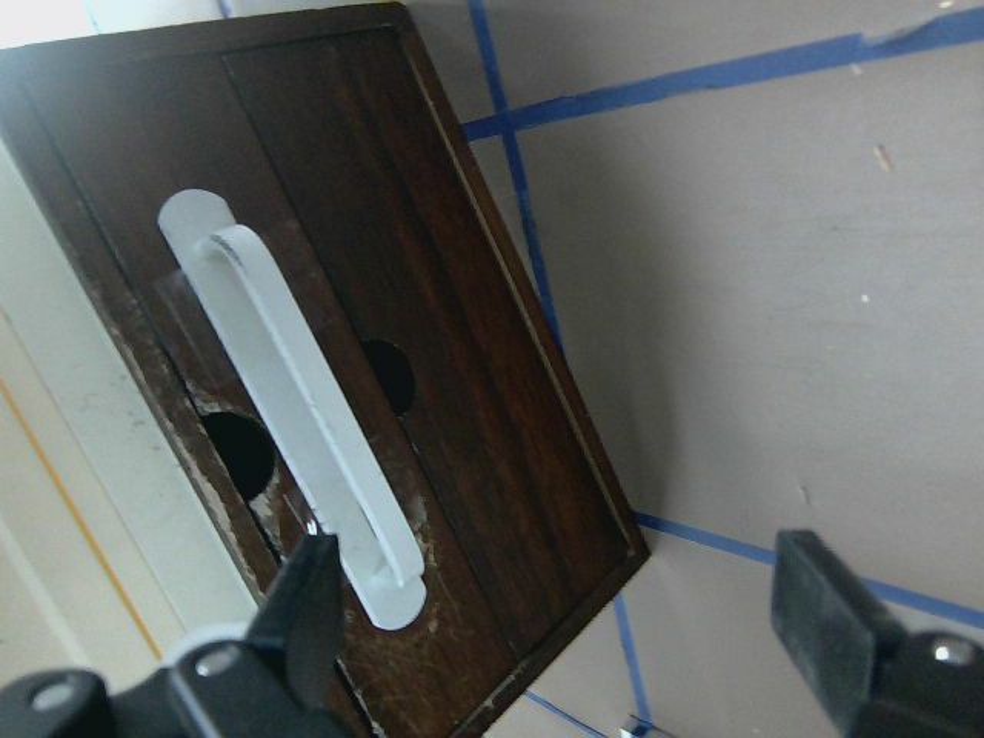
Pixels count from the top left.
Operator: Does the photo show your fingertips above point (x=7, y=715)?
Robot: yes
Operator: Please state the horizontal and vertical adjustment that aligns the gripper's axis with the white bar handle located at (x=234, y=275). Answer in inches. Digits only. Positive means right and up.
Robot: (-5, 2)
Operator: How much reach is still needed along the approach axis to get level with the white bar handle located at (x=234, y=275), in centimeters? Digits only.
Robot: 13
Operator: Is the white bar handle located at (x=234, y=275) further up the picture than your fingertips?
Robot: yes
